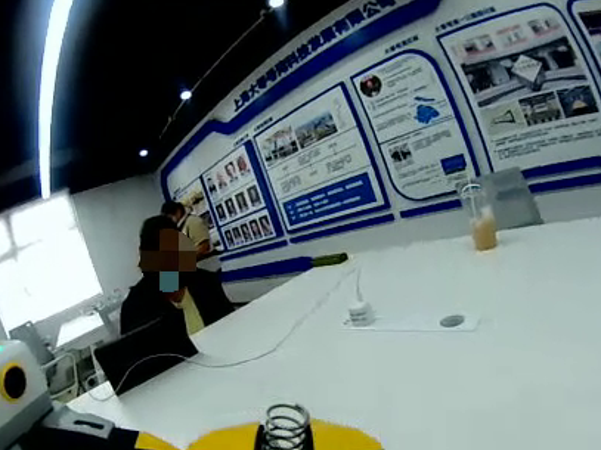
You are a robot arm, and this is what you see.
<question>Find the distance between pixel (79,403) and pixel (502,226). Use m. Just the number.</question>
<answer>1.90</answer>
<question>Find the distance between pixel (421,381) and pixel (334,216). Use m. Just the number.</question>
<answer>2.48</answer>
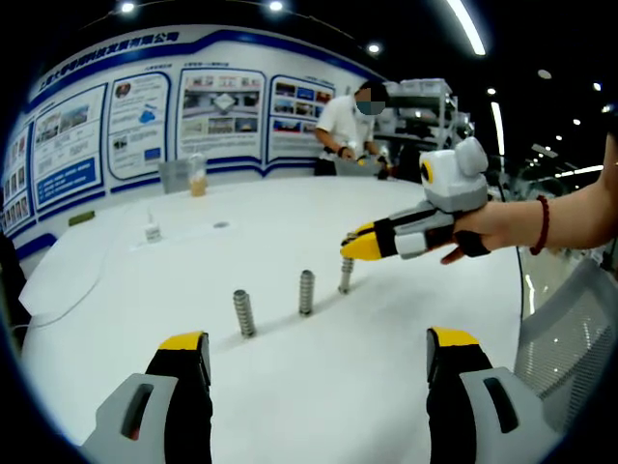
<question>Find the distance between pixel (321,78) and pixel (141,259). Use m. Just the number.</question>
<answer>2.87</answer>
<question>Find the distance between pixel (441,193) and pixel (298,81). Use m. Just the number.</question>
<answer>2.63</answer>
